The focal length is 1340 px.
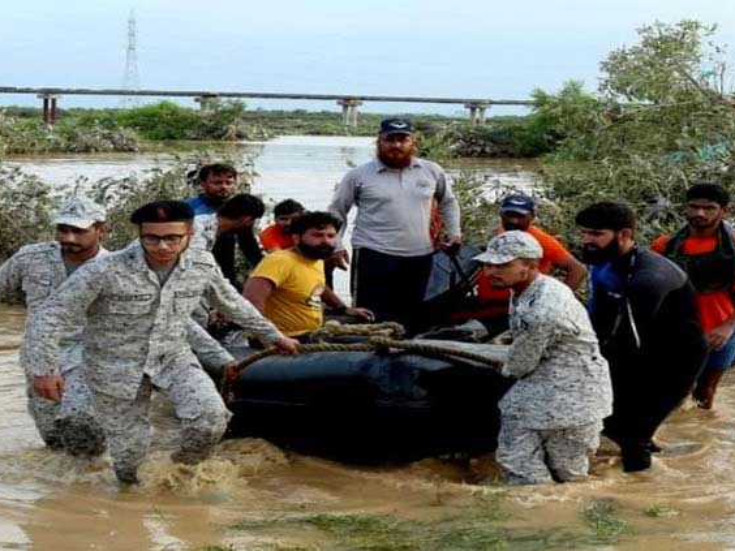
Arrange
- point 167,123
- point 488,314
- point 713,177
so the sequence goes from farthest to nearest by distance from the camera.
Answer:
point 167,123 → point 713,177 → point 488,314

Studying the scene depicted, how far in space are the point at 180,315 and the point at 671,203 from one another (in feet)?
19.7

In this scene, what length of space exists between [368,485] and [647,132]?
712 cm

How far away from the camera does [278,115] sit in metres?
76.1

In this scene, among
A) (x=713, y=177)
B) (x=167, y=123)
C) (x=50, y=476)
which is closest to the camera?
(x=50, y=476)

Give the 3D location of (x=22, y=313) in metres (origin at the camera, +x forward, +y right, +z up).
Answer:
(12.44, -3.21, -0.35)

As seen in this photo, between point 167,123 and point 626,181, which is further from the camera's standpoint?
point 167,123

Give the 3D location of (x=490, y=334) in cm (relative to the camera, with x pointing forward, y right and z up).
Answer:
(804, 74, -35)

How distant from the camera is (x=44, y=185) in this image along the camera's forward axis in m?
14.0

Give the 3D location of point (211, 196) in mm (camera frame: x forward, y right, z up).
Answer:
(8565, -997, 509)

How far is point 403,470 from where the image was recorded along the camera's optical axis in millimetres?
6869

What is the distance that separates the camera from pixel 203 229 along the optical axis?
814 centimetres

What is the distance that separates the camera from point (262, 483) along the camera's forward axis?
6646 mm

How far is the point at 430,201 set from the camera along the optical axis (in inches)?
347

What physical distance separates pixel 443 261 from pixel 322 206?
12.0 meters

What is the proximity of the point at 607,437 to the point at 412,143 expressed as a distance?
101 inches

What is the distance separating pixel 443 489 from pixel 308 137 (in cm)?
4808

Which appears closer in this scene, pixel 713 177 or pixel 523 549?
pixel 523 549

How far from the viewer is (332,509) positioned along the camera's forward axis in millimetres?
6232

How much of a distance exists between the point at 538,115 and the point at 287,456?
33.1 metres

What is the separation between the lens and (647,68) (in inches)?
494

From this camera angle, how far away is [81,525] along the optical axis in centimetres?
580

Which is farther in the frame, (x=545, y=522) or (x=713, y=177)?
(x=713, y=177)
